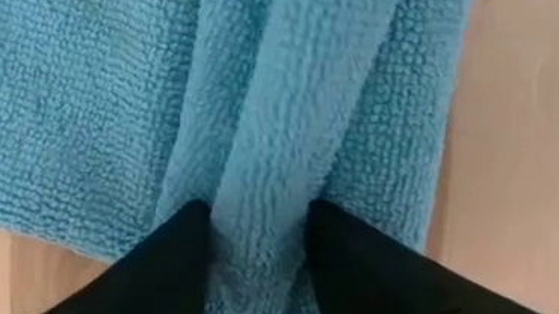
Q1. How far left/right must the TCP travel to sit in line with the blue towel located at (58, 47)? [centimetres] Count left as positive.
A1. +4.4

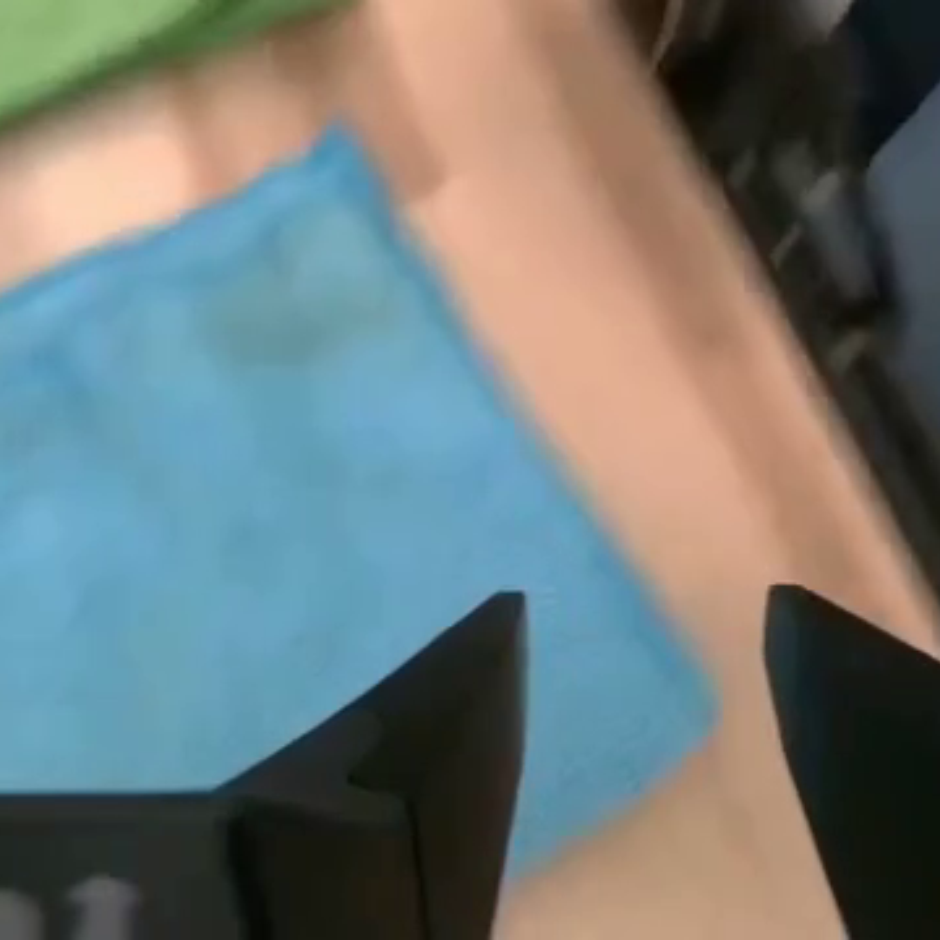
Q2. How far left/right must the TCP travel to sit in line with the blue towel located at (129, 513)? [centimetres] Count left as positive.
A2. +9.9

